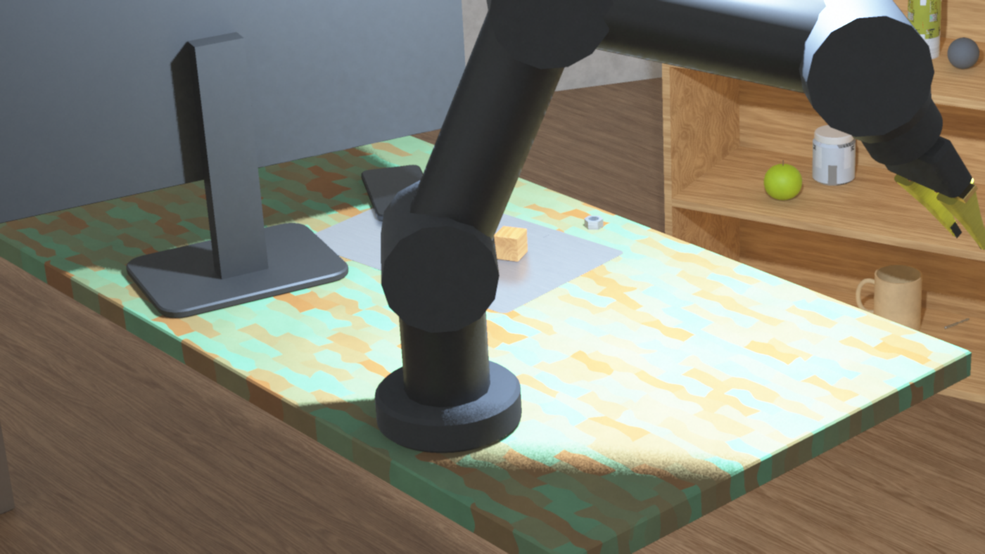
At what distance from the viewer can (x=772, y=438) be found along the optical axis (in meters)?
1.929

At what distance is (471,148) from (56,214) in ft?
2.803

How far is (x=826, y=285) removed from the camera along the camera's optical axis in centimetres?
424.8

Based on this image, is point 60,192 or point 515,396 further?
point 60,192

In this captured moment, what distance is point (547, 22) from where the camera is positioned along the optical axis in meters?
1.776

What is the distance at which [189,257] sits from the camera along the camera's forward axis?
235.7 cm

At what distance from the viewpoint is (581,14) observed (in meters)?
1.774

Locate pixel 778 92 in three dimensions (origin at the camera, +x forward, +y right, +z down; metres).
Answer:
(4.135, 0.571, -0.369)

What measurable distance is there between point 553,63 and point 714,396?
1.331ft

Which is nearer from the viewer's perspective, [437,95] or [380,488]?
[437,95]

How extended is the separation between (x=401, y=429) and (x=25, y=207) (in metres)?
0.530

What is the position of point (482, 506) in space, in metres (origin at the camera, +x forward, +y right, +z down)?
(1.844, -0.009, 0.204)

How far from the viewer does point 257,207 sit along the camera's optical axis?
2.285m

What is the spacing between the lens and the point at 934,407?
3804 millimetres

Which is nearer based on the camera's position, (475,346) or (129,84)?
(475,346)

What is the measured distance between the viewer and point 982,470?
3589 millimetres

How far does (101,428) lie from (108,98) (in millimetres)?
1799
